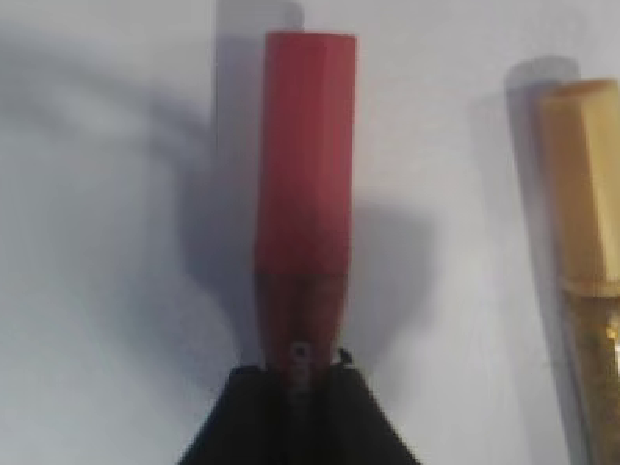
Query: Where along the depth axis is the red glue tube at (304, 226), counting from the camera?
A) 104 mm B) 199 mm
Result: A
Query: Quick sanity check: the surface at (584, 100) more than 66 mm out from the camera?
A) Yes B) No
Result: A
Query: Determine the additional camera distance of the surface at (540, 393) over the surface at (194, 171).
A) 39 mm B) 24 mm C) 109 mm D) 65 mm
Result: B
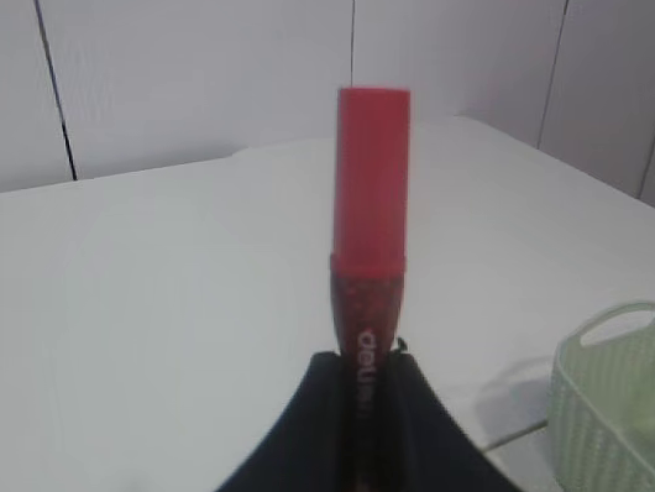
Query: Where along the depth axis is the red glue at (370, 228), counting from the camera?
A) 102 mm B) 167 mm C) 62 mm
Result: A
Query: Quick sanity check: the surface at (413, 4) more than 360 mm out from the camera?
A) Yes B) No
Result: A
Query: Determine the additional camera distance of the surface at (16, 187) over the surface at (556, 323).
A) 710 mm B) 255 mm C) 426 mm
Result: B
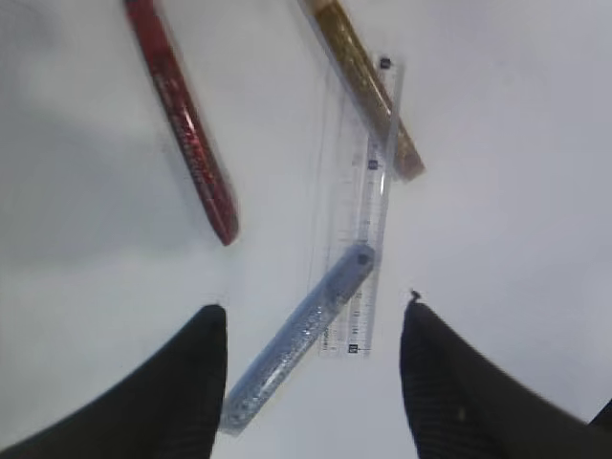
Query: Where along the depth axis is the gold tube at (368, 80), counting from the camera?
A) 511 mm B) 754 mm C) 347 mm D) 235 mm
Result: D
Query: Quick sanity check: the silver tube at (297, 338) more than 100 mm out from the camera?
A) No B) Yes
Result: B
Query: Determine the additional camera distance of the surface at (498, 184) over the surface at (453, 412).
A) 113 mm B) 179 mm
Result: B
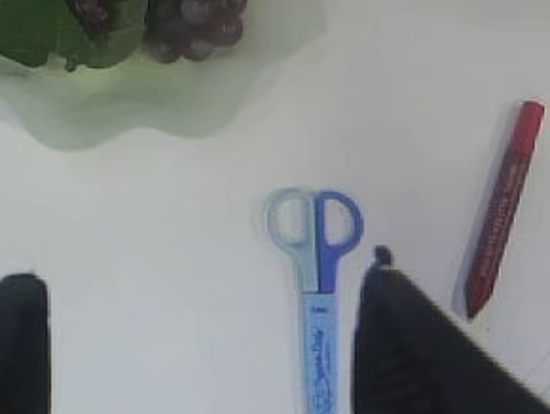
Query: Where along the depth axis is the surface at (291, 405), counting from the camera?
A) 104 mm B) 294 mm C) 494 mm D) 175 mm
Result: C
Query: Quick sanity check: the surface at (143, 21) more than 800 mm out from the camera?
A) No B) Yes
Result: A
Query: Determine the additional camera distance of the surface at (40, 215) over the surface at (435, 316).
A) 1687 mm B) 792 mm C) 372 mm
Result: C
